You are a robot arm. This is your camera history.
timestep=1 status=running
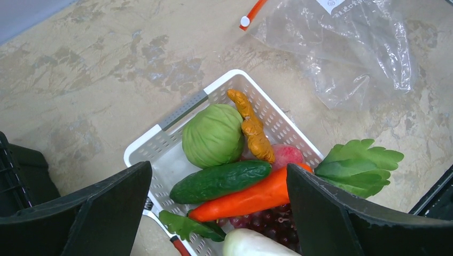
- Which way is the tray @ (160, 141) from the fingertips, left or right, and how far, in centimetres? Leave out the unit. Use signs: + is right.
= -9.5
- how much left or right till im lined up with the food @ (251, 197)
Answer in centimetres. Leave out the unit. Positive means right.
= +3.4
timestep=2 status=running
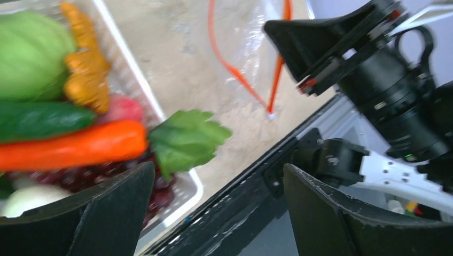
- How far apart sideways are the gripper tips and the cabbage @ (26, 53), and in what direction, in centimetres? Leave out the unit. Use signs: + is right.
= -17.7
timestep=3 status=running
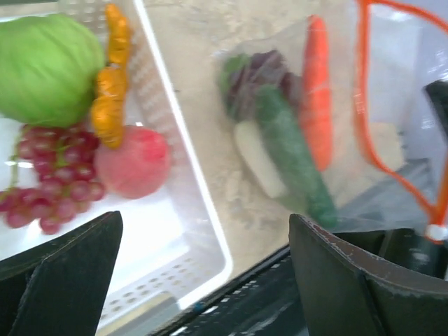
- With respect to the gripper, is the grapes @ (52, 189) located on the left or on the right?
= left
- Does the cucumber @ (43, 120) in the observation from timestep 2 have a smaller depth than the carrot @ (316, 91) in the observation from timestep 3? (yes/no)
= yes
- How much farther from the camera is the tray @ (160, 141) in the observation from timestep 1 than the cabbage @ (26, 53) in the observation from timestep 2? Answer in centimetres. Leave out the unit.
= 13.5
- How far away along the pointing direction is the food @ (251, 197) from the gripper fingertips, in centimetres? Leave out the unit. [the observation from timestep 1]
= 4.6
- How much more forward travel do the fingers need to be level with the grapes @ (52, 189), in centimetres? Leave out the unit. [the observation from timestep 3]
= 8.4
